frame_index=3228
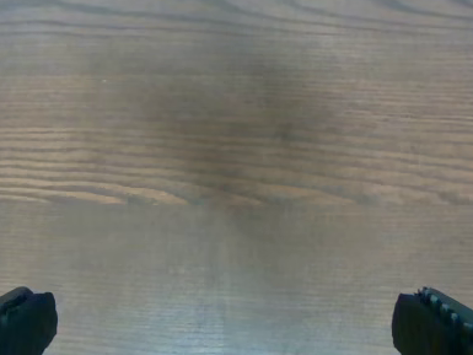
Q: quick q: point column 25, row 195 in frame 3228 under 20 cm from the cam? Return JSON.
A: {"result": false}
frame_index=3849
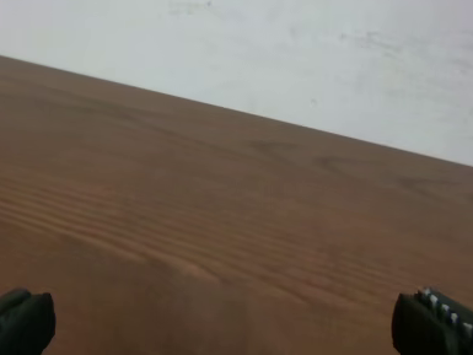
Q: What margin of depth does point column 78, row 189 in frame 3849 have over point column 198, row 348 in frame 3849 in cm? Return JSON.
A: {"result_cm": 12}
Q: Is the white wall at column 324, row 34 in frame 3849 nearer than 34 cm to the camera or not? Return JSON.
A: {"result": false}
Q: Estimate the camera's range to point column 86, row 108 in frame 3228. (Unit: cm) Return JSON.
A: {"result_cm": 42}
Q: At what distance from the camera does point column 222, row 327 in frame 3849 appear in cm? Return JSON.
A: {"result_cm": 29}
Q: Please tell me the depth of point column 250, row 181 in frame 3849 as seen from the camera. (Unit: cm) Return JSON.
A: {"result_cm": 46}
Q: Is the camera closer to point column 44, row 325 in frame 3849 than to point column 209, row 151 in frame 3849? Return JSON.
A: {"result": true}
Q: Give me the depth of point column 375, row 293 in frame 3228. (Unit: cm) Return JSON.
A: {"result_cm": 36}
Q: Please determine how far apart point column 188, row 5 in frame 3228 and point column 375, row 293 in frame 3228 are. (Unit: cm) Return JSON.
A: {"result_cm": 36}
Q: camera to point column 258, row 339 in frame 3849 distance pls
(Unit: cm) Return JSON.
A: {"result_cm": 29}
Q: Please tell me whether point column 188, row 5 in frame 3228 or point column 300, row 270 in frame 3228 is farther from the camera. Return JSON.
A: {"result": "point column 188, row 5 in frame 3228"}
